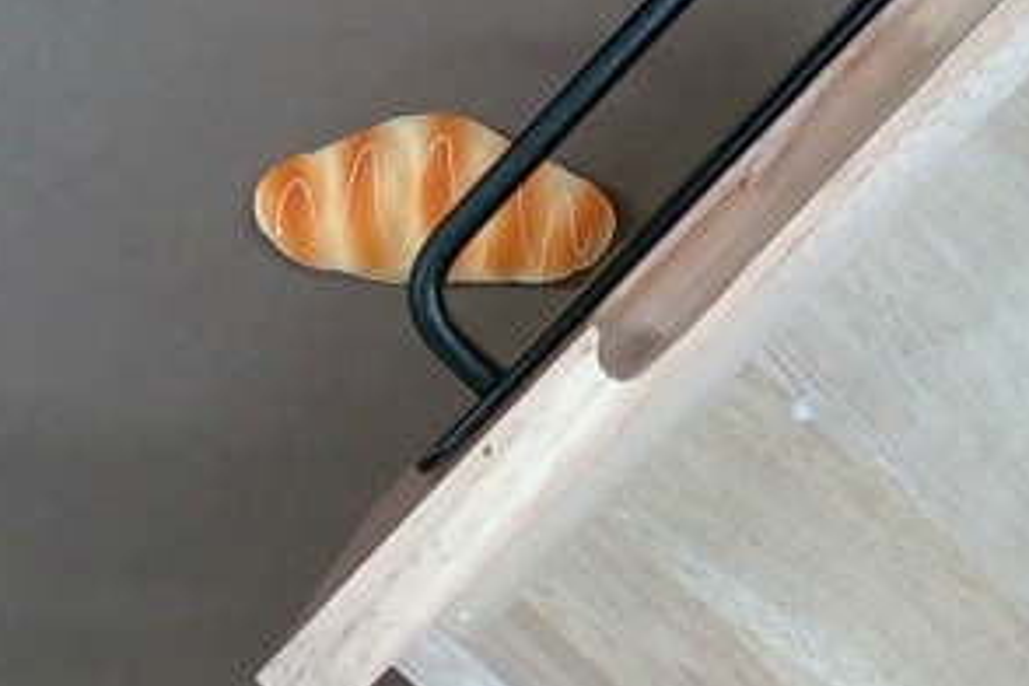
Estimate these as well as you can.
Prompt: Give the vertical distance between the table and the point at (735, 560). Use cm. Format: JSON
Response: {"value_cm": 17.6}

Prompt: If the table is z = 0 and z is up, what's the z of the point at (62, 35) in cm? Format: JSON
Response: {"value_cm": 0.0}

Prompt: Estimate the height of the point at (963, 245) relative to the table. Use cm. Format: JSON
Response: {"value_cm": 17.6}

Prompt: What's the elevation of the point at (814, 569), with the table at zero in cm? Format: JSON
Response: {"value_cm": 17.5}

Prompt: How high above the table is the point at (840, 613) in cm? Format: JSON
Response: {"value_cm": 17.5}

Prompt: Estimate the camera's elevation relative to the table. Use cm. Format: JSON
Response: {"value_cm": 52.0}

